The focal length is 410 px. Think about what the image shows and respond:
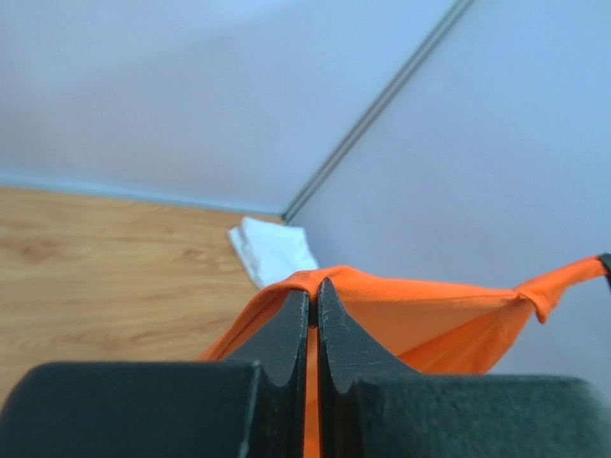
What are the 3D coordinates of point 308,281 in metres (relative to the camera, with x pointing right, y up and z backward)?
(0.001, -0.017, -0.135)

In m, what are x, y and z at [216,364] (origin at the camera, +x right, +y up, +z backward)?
(-0.007, -0.011, -0.034)

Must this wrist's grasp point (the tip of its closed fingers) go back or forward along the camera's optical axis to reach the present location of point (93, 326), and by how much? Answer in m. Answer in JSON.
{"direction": "forward", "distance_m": 0.522}

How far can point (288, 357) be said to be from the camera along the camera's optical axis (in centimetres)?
7.8

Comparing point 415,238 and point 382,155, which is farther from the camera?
point 382,155

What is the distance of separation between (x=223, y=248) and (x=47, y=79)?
48.7cm

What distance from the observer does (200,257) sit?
0.933m

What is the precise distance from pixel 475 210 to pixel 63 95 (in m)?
0.850

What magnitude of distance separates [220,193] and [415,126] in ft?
1.756

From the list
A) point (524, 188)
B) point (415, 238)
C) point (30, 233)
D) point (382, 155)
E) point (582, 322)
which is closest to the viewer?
point (30, 233)

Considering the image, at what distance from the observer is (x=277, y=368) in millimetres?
71

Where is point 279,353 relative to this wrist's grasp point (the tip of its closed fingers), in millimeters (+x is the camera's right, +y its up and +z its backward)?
(-8, -4, 69)

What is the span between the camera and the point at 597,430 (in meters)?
0.029

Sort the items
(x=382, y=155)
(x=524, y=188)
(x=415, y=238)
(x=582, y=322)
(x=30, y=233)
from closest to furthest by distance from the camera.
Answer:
(x=30, y=233) → (x=582, y=322) → (x=524, y=188) → (x=415, y=238) → (x=382, y=155)

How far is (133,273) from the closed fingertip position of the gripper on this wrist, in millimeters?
725

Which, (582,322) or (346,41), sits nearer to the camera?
(582,322)

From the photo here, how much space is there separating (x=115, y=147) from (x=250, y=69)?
1.036 ft

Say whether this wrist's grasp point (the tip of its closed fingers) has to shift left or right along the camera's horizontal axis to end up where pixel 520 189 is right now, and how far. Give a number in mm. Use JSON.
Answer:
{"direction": "right", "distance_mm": 460}

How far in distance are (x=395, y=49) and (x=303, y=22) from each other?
0.964ft

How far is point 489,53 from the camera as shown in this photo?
3.101ft

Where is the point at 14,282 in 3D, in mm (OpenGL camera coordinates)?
(-450, -82, -644)

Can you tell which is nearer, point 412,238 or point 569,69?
point 569,69

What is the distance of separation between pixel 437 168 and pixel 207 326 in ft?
2.124

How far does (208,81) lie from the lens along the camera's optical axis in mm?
826

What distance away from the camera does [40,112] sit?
71.2 centimetres

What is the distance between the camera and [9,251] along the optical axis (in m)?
0.675

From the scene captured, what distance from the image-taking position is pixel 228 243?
102.6 centimetres
